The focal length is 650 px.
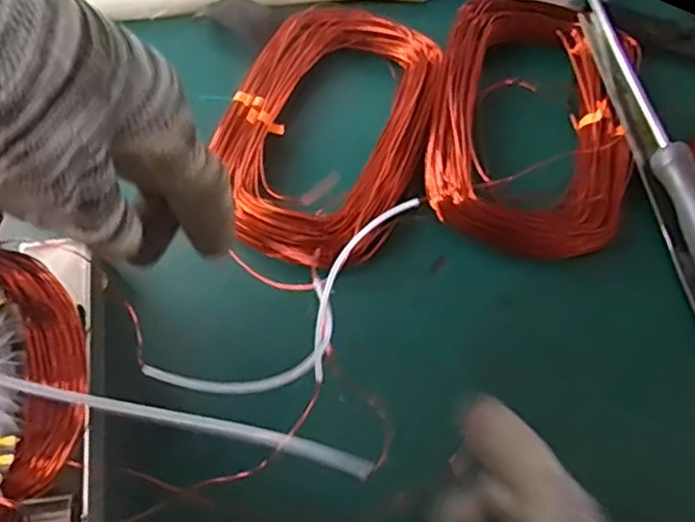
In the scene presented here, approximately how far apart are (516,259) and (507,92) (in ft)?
0.378

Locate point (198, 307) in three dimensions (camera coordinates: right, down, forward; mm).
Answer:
(-88, 28, 385)

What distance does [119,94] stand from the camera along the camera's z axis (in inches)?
6.71

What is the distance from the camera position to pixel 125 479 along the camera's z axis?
13.35 inches

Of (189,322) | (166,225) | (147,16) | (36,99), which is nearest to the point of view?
(36,99)

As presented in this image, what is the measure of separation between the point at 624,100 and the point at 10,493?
0.384 meters

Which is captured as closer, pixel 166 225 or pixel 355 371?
pixel 166 225

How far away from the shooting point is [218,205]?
0.233 meters

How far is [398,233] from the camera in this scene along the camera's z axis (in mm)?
376

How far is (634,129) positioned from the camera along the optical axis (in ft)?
1.278

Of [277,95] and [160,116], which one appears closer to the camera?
[160,116]

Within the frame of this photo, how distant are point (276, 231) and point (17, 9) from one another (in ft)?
0.744

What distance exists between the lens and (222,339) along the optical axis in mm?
386

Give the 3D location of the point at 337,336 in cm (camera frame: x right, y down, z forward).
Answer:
(-0.6, 4.1, 35.4)

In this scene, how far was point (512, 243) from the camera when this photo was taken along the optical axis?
376mm

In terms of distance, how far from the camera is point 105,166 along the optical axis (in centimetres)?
17.5

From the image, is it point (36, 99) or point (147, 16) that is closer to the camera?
point (36, 99)

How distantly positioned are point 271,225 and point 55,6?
0.217 m

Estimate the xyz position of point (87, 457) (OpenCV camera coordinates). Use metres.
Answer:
(-0.124, 0.093, 0.306)

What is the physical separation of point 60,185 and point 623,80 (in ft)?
1.139

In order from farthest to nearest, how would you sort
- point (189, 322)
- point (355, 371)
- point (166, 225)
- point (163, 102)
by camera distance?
point (189, 322), point (355, 371), point (166, 225), point (163, 102)

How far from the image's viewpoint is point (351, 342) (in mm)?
353

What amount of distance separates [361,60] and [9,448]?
1.019ft
